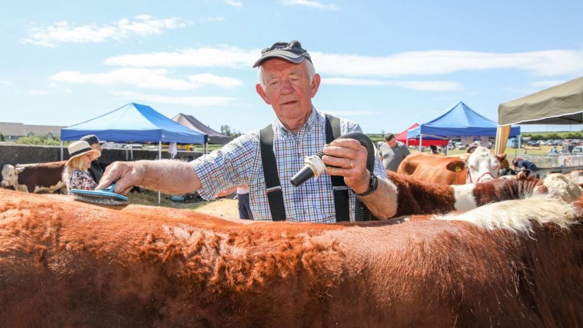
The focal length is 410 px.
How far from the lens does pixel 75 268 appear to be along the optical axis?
1219 mm

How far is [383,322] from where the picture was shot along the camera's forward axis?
1.30 m

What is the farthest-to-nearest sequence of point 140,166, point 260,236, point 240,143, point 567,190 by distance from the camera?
point 567,190 → point 240,143 → point 140,166 → point 260,236

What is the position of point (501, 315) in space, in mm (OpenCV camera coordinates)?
(701, 507, 1363)

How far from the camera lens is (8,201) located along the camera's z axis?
1399 millimetres

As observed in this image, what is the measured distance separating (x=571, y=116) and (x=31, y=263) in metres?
8.94

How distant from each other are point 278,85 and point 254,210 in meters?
0.84

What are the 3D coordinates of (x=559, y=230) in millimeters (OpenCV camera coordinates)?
(1026, 255, 1566)

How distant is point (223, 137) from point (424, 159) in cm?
1305

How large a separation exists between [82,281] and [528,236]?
5.06 ft

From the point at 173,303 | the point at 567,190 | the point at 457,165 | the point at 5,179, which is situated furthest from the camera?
the point at 5,179

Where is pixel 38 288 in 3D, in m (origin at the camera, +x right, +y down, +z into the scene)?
(-0.73, 0.36, 1.18)

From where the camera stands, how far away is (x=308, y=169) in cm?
179

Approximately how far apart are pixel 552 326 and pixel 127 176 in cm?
191

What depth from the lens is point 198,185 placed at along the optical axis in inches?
100

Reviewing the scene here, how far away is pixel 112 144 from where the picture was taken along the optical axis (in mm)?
28469

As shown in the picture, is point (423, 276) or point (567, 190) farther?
point (567, 190)

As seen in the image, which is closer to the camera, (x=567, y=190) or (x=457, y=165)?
(x=567, y=190)

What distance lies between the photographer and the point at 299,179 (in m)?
1.76

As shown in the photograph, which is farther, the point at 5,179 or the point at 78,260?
the point at 5,179

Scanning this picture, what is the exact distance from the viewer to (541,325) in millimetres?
1412

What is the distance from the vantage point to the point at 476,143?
16094 millimetres

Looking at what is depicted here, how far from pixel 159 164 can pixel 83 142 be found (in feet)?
16.0
